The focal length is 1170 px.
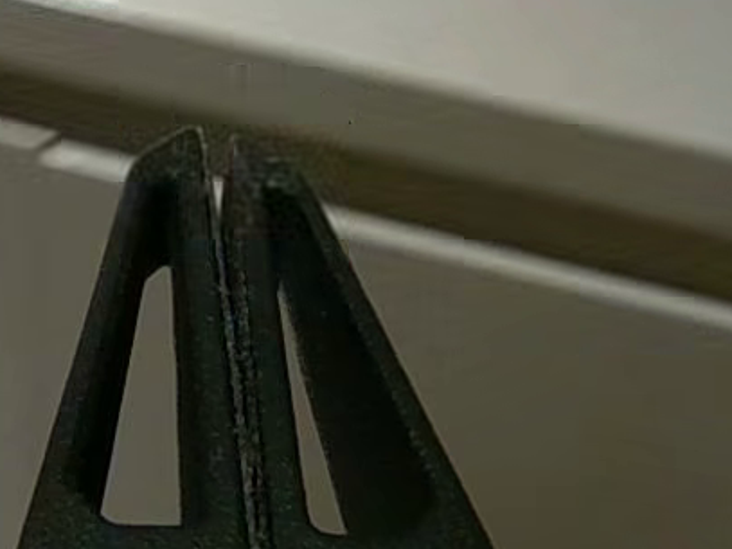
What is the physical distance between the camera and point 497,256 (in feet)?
1.000

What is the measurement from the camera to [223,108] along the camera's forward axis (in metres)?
0.276

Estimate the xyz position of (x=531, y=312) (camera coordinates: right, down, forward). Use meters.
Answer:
(0.040, 0.009, 0.313)

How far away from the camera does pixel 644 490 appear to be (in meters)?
0.367

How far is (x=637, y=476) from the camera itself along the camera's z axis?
1.184 ft

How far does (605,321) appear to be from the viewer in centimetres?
31.3

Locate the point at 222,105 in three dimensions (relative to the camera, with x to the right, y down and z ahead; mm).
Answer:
(-35, -40, 275)

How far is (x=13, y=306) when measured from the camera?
0.338 metres

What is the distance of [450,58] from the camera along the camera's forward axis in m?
0.273

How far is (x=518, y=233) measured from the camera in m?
0.301

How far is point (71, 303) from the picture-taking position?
332 mm
